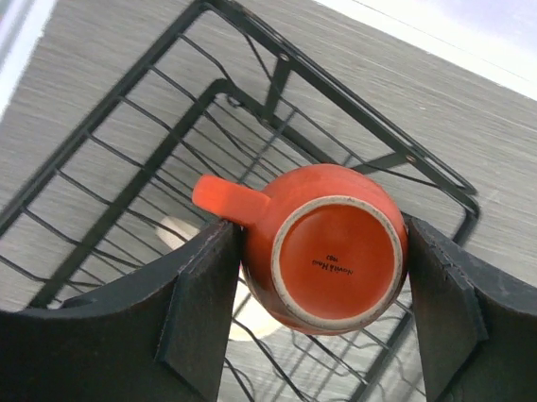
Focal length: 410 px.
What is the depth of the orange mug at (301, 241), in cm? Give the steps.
True size ≈ 5.1 cm
Edge pixels: (295, 170), (310, 333)
Size in pixels = sqrt((310 - 295)^2 + (333 - 170)^2) = 164 px
Distance = focal length * true size / size in pixels = 410 * 5.1 / 164 = 12.8 cm
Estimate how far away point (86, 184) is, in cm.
42.4
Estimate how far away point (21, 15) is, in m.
0.432
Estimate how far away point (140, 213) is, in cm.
41.3
